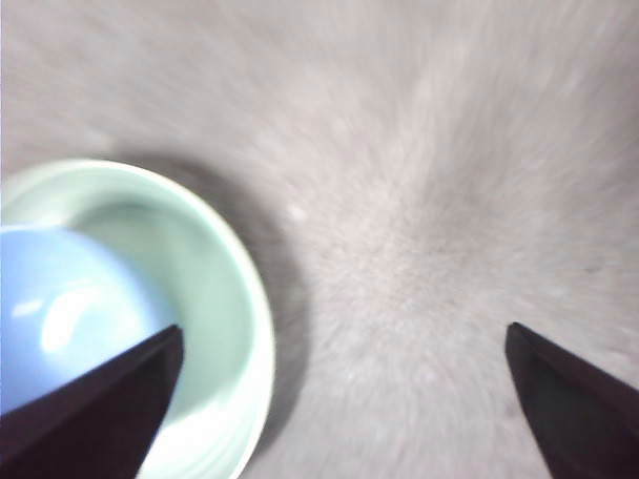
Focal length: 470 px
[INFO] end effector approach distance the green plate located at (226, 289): 0.108 m
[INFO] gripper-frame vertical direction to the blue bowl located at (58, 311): down
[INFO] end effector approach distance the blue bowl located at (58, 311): 0.114 m
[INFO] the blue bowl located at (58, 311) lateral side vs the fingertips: left
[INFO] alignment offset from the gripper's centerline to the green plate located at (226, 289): 0.061 m left; 0.045 m down
